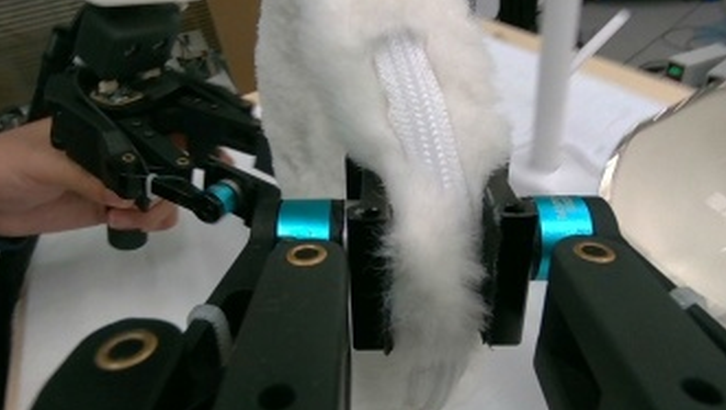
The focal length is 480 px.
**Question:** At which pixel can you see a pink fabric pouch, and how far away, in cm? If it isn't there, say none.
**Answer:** none

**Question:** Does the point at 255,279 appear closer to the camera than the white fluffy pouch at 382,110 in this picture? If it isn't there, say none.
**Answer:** Yes.

